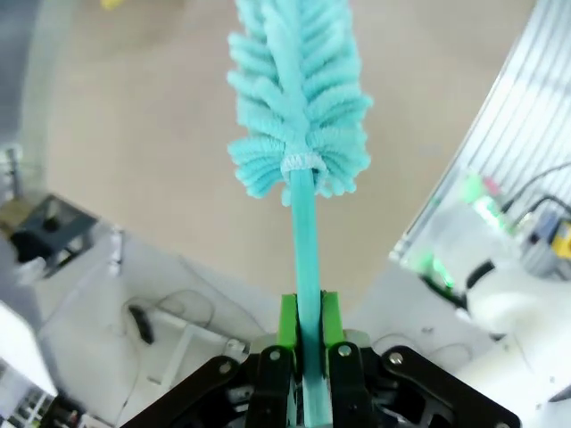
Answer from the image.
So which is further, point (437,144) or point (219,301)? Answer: Point (219,301) lies farther out.
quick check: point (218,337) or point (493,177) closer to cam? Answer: Should be point (493,177).
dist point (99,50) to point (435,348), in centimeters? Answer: Roughly 204.3 centimetres.
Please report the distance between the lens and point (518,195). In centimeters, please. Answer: It's 52.4 centimetres away.
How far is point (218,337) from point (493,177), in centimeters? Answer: Looks like 174.1 centimetres.
